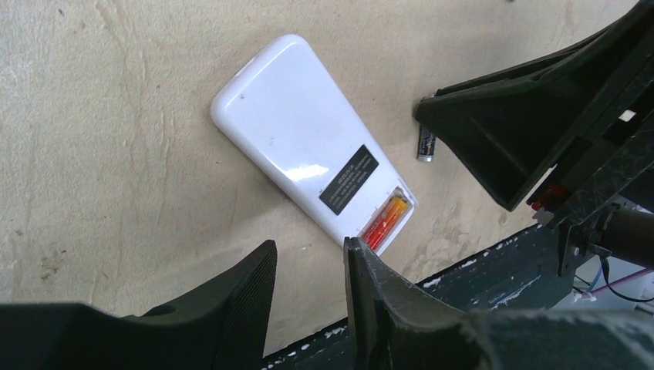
distance from camera to the spot at pixel (456, 188) = 25.4 cm
the spot at pixel (308, 34) depth estimate = 16.1 cm
farther from camera (the spot at pixel (14, 156) vs the spot at pixel (351, 218)) = the spot at pixel (351, 218)
distance the spot at pixel (14, 156) to the spot at pixel (456, 188) = 25.0 cm
depth reading for the spot at pixel (469, 277) = 29.3 cm
